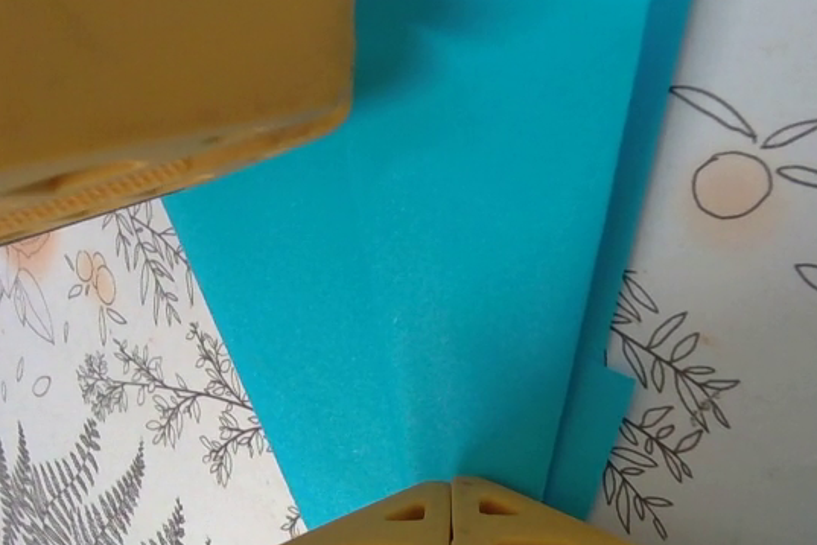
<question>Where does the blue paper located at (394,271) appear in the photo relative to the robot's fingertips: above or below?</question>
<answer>above</answer>
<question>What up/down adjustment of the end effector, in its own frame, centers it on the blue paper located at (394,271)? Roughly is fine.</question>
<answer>up 3 cm</answer>
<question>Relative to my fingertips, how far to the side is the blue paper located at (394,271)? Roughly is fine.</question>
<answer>left 1 cm</answer>
